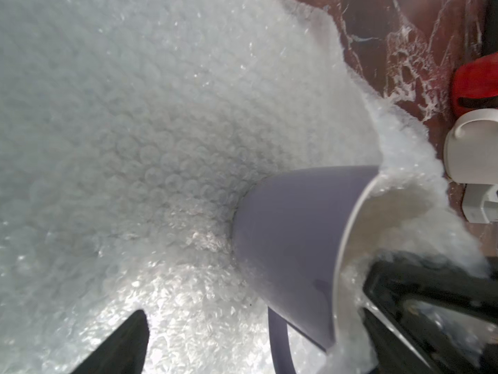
Which direction of camera yaw, left or right, would take the white mug farther from the middle of the image? Return JSON. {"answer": "left"}
If the white mug is the target, which direction of camera turn would worsen the aim, left or right? Return JSON. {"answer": "left"}
